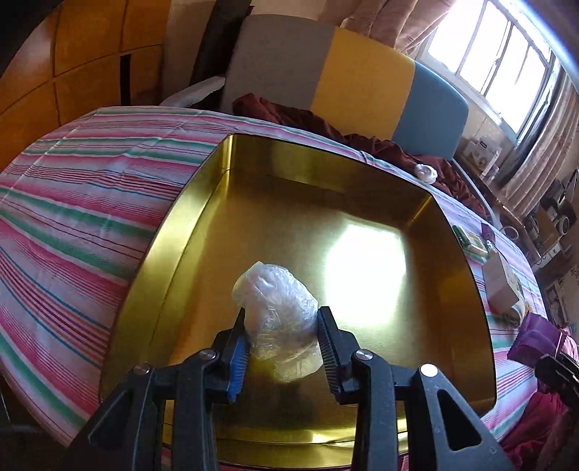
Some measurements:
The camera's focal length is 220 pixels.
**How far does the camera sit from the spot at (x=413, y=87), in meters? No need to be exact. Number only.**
0.63

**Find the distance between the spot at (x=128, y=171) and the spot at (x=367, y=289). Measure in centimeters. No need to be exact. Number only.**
32

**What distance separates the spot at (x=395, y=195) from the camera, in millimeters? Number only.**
262

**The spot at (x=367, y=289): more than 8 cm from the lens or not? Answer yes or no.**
yes

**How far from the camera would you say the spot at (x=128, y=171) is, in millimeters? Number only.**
228

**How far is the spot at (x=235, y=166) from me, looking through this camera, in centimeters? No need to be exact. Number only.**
25

